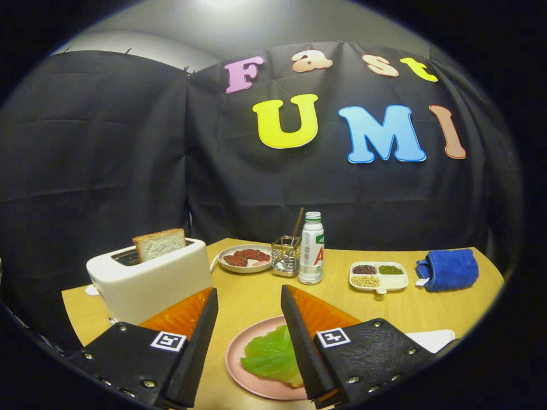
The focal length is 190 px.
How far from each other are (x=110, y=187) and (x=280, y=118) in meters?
0.81

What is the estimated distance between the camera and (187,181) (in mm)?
923

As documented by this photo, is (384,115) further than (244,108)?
No

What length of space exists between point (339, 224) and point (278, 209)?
0.26 meters

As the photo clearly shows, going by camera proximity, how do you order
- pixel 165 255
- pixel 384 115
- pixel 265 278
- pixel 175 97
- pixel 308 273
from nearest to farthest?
pixel 165 255 < pixel 308 273 < pixel 265 278 < pixel 384 115 < pixel 175 97

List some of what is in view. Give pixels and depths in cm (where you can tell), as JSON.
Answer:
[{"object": "white toaster", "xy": [150, 277], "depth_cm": 18.0}, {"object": "rolled blue towel", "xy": [448, 269]}, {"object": "little metal holder", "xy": [285, 255], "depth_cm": 47.7}, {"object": "green cap", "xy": [313, 221], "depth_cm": 40.8}, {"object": "wooden desk", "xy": [250, 292], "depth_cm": 38.8}, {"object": "divided white dish", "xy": [378, 275], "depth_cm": 38.7}]

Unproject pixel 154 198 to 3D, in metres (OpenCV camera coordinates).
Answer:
(-0.551, -0.041, 0.743)

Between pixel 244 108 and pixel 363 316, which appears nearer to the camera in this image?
pixel 363 316

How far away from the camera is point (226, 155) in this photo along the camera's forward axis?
835mm

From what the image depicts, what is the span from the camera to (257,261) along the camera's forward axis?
1.824 ft

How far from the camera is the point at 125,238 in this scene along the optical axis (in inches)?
23.61

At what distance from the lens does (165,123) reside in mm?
765

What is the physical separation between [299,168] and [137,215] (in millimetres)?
738

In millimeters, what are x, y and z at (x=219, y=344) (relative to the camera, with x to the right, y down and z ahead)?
(-76, 260, 205)

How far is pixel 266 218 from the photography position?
0.80 m

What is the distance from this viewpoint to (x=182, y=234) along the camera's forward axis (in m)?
0.29

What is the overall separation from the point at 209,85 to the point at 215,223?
0.92 meters

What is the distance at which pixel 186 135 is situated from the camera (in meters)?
0.88
